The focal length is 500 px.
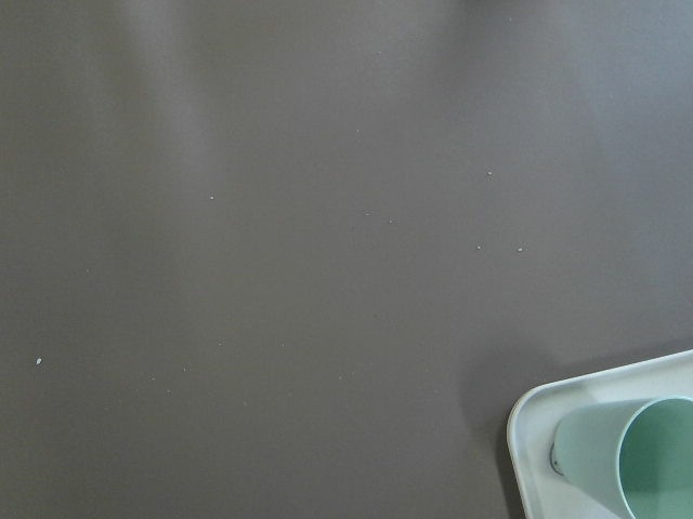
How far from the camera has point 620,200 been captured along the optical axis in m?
0.390

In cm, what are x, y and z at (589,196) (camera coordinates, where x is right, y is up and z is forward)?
(18.7, 5.1, 38.7)

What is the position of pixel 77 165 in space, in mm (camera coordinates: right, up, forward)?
(-184, 66, 343)

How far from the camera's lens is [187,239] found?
34.2 cm

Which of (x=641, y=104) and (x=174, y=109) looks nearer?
(x=174, y=109)

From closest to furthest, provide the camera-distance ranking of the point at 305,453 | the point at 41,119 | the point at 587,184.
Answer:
the point at 305,453
the point at 41,119
the point at 587,184

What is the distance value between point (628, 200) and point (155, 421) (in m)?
0.377

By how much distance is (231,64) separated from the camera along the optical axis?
1.221 feet

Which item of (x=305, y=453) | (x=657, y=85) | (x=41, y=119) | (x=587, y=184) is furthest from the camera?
(x=657, y=85)

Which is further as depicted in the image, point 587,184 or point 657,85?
point 657,85

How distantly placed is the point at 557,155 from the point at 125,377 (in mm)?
349

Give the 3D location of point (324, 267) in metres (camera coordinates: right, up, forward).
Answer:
(-0.016, -0.004, 0.350)

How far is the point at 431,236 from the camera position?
0.364 meters

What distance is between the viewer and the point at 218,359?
0.328 meters

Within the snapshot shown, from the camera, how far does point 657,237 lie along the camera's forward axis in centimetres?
38.7

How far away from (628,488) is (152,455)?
30.6cm

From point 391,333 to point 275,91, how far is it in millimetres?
196

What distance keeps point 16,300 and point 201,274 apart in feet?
0.380

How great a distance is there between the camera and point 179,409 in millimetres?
319

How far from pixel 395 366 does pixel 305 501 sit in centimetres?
10.3

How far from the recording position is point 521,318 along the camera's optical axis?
360 millimetres

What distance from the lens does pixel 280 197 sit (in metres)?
0.356
